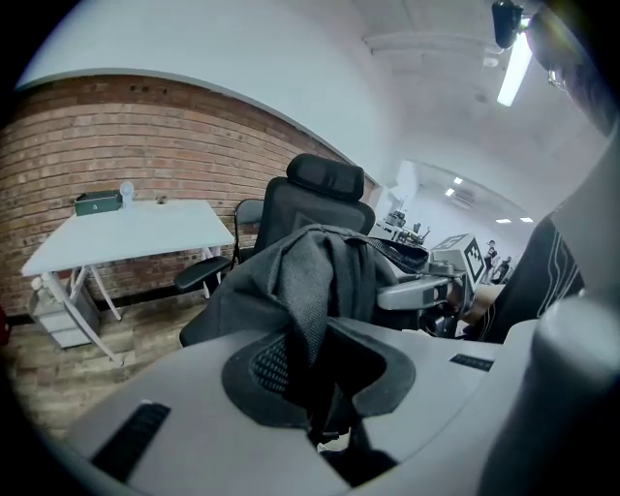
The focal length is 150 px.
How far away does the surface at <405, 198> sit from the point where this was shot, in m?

3.719m

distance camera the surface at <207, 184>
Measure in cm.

77.5cm

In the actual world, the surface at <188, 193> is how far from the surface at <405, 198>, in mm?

4756mm

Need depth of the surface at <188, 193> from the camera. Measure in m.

0.711m

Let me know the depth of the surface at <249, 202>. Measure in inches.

39.8in

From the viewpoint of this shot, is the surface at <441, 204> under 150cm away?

No

